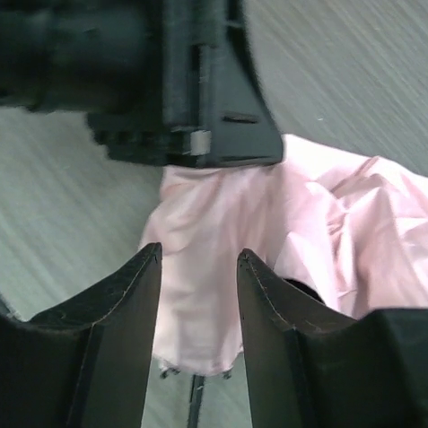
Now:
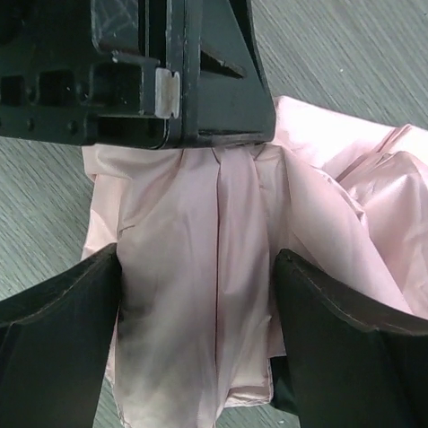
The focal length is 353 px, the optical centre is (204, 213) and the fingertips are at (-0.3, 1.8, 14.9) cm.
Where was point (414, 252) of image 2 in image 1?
[380, 238]
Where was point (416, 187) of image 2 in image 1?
[382, 195]
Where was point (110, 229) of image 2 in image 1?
[166, 224]
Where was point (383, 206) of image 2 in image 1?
[362, 208]
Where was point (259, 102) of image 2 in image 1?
[268, 137]
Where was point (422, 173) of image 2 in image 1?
[386, 187]
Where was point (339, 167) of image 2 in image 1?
[330, 182]
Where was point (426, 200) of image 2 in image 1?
[387, 204]
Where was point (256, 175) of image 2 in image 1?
[264, 189]
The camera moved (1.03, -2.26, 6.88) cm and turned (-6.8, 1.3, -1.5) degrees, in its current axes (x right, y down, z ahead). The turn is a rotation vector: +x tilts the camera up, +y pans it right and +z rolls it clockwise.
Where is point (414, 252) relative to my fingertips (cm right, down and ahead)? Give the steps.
Match in image 1: (380, 238)
Lens distortion: small
Without the rotation = (380, 238) rotated by (6.8, -1.3, 1.5) degrees = (370, 200)
Parallax in y = 200 − 252 = -52 px
Pixels from centre = 200 − 213 = -13 px
Depth = (focal length × move down − pixels from centre × move ahead) ÷ parallax = (353 × (-2.26) − (-13) × 6.88) ÷ (-52) = (-797.78 − (-89.44)) ÷ (-52) = -708.34 ÷ (-52) = 13.6 cm
Right of the camera = (x − centre x) × depth ÷ focal length = (414 − 204) × 13.6 ÷ 353 = 8.1 cm
Down from the camera = (y − centre y) × depth ÷ focal length = (252 − 213) × 13.6 ÷ 353 = 1.5 cm
From the fingertips = (right, down, depth) − fingertips = (8.1, 1.5, 13.6) − (-0.3, 1.8, 14.9) = (8.4, -0.3, -1.3) cm
Would closing now pinch that exact spot? no
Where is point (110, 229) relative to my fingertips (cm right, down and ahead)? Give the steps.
Match in image 1: (166, 224)
Lens distortion: small
Without the rotation = (166, 224) rotated by (6.8, -1.3, 1.5) degrees = (158, 181)
Parallax in x = 158 − 110 = 48 px
Pixels from centre = 158 − 204 = -46 px
Depth = (focal length × move right − pixels from centre × move ahead) ÷ parallax = (353 × 1.03 − (-46) × 6.88) ÷ 48 = (363.59 − (-316.48)) ÷ 48 = 680.07 ÷ 48 = 14.2 cm
Right of the camera = (x − centre x) × depth ÷ focal length = (110 − 204) × 14.2 ÷ 353 = -3.8 cm
Down from the camera = (y − centre y) × depth ÷ focal length = (229 − 213) × 14.2 ÷ 353 = 0.6 cm
From the fingertips = (right, down, depth) − fingertips = (-3.8, 0.6, 14.2) − (-0.3, 1.8, 14.9) = (-3.5, -1.2, -0.7) cm
Would closing now pinch that exact spot? maybe
